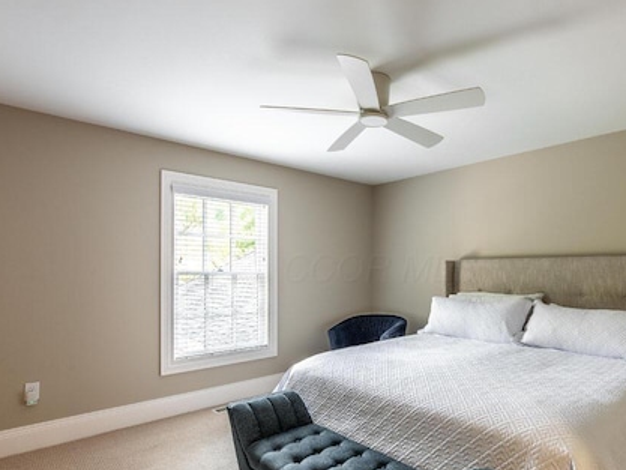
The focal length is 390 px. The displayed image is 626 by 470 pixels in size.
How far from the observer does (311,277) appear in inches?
178

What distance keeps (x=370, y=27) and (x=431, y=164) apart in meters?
2.40

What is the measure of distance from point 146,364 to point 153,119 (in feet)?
6.55

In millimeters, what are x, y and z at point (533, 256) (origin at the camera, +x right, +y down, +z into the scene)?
(2067, 194, 3303)

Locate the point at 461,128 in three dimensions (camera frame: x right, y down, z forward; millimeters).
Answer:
(1201, -840, 2996)

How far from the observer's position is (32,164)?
10.6 feet

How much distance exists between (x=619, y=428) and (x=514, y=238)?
2.42 m

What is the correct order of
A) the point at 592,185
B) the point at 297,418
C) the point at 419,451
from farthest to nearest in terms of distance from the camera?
1. the point at 592,185
2. the point at 297,418
3. the point at 419,451

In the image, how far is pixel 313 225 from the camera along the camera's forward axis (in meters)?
4.55

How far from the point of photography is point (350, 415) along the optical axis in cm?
197

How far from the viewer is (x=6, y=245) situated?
3098 millimetres

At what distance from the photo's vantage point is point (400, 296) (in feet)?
15.1

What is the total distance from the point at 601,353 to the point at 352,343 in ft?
8.03

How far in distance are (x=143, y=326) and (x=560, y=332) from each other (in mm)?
3346

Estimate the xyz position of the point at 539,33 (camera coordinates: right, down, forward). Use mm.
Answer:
(1101, -966, 1789)

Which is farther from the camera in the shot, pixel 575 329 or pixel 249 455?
pixel 575 329

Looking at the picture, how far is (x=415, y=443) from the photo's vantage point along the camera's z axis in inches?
63.5

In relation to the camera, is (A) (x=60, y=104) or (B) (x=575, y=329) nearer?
(B) (x=575, y=329)

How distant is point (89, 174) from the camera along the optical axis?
11.2ft

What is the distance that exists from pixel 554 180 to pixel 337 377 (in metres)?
2.64

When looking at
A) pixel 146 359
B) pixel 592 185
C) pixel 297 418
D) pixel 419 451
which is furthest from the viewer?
pixel 146 359

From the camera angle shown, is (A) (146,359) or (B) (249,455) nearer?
(B) (249,455)

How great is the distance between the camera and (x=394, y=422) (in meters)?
1.74
